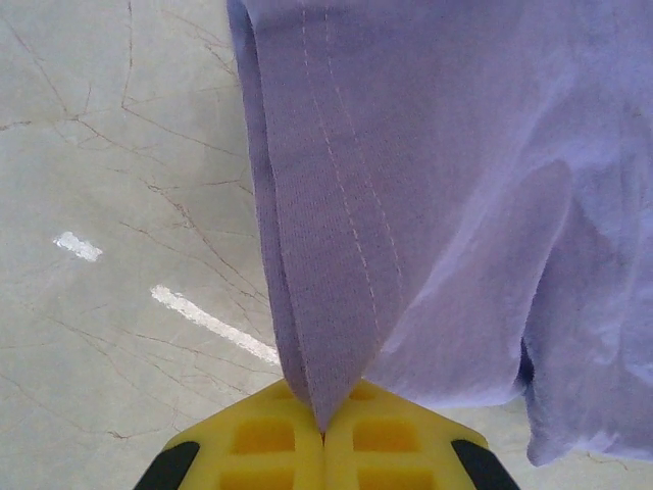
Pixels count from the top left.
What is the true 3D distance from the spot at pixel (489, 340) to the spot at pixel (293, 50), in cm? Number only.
12.1
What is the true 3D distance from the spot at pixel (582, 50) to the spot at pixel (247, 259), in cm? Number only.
12.8
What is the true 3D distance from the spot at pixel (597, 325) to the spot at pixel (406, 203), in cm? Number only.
10.9
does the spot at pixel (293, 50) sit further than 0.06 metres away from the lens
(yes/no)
yes
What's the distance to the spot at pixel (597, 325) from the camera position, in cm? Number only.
15.9
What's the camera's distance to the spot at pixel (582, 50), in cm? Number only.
12.8
